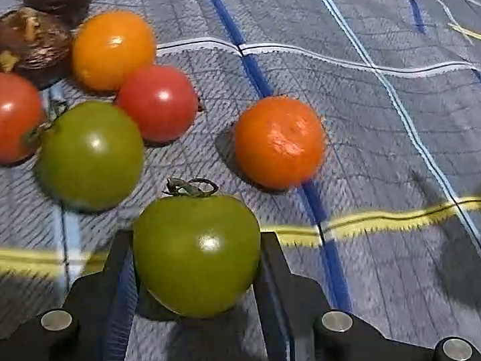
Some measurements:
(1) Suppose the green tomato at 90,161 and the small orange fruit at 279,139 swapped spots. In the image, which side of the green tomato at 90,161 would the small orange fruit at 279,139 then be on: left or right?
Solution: Left.
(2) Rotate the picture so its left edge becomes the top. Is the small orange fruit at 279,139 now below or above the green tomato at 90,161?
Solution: Below.
